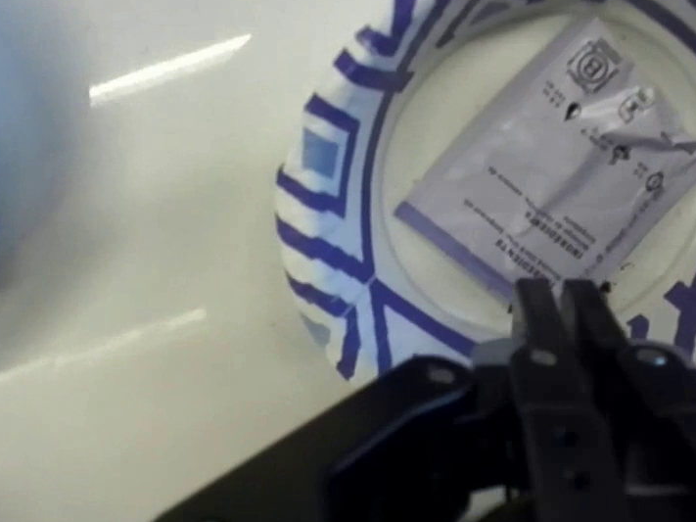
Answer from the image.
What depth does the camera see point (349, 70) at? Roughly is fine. 160 mm
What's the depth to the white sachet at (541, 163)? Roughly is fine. 197 mm
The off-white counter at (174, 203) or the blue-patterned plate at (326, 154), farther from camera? The off-white counter
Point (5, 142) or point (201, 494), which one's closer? Point (201, 494)
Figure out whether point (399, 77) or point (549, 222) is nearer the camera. Point (399, 77)
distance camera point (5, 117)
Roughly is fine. 204 mm
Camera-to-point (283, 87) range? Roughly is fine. 197 mm
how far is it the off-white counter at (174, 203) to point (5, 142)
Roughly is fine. 46 mm
